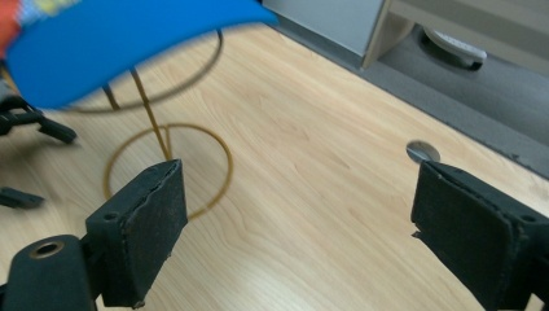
How far from the camera would you say the spot at pixel [367, 25] is (millimetres)? Leave out the unit. Answer: 1413
Give an estimate of the distance between the spot at pixel [250, 92] and the spot at pixel [240, 113]. In millimetres, please. Leave out the unit. Answer: 52
Which one is deeper in the image, the spot at pixel [475, 231] or the spot at pixel [21, 157]? Answer: spot at pixel [21, 157]
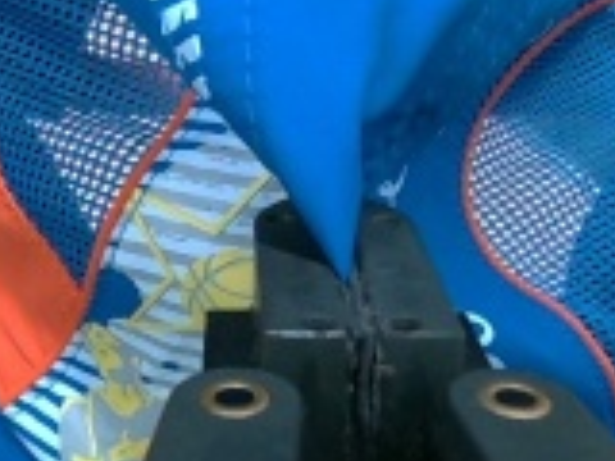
How far from the camera would you say the spot at pixel [397, 194] is (millimetres)? Leave out the unit. Answer: 129
Give an estimate of the distance between the spot at pixel [390, 274] and the spot at pixel [543, 228]. In millimetres, please. Leave out the unit. Answer: 44
Which one is deeper in the image, the spot at pixel [21, 278] or the spot at pixel [390, 274]? Answer: spot at pixel [21, 278]
